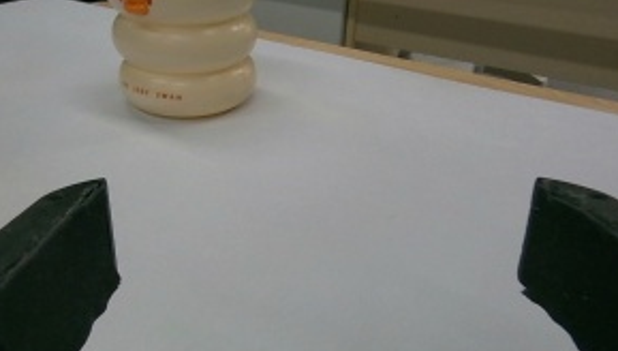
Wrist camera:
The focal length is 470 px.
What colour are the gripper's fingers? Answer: The gripper's fingers are black, or a very dark green-black.
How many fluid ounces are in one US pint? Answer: There are 16 US fluid ounces in one US pint.
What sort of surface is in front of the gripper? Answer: A plain white tabletop
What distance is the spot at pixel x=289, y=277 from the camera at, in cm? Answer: Approximately 20.1 centimeters
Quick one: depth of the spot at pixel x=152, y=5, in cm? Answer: Approximately 27.3 centimeters
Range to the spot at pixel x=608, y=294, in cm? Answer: Approximately 8.1 centimeters
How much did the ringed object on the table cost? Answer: The photo doesn't show its price, so I can't tell.
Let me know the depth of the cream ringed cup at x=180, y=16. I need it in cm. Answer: Approximately 28.0 centimeters
